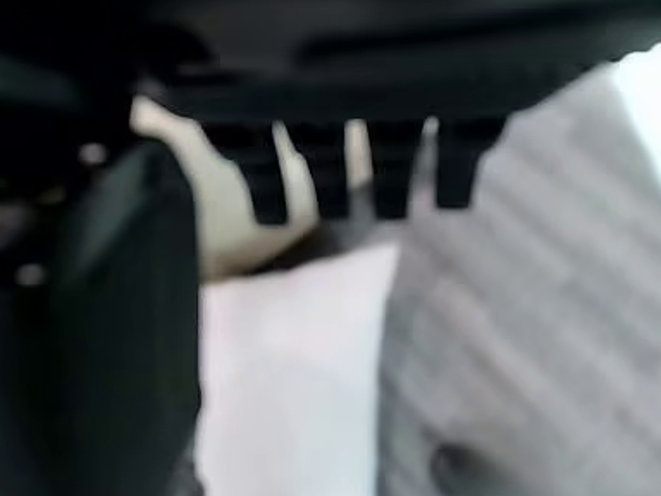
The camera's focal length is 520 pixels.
Determine whether the spot at [407, 157] is located at a distance greater than 56 mm from the camera. Yes or no? Answer: Yes
What is the depth separation between the spot at [302, 116] and the spot at [565, 386], the farther of the two? Roughly is fine. Answer: 462 mm
How far apart, point to point, are the spot at [119, 457] and the spot at [262, 128]? Roughly is fine. Answer: 65 mm
Checking: how far is the spot at [119, 457] from my camera right now? Roughly is fine. Answer: 95 mm
Checking: how far is the spot at [152, 264] from my camera right now? Roughly is fine. Answer: 89 mm
Say which is nearer to the lens: the spot at [539, 245] or the spot at [262, 128]. Answer: The spot at [262, 128]
